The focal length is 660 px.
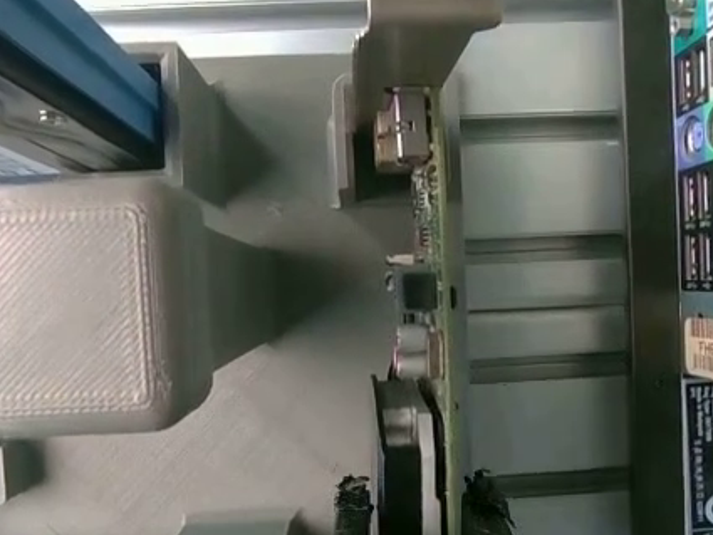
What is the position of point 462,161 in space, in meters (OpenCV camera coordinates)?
(0.035, -0.034, 0.218)

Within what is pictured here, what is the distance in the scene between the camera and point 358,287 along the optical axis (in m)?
0.21

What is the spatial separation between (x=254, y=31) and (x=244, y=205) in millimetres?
57

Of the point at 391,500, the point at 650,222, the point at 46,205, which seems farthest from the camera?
the point at 650,222

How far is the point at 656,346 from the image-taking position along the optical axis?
0.656ft

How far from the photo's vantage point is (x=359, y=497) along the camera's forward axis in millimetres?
143

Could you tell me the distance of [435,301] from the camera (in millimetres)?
138

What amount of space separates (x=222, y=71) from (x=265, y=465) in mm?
127

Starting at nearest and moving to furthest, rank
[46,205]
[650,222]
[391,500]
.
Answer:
1. [46,205]
2. [391,500]
3. [650,222]

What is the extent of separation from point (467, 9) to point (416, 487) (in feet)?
0.29

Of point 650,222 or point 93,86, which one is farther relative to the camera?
point 650,222

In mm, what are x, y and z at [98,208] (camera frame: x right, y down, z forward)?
(-28, -6, 73)

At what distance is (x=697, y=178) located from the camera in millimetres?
187

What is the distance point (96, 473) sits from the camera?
0.689ft

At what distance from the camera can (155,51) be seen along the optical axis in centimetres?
17.5

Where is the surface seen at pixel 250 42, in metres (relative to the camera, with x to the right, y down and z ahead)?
(-0.034, -0.072, 0.220)

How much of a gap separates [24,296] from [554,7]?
0.20 metres

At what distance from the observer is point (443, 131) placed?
13.6cm

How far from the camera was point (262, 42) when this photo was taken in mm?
220

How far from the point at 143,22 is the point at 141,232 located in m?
0.17

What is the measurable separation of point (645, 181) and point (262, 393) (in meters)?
0.14

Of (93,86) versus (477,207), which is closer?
(93,86)

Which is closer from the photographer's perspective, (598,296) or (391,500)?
(391,500)
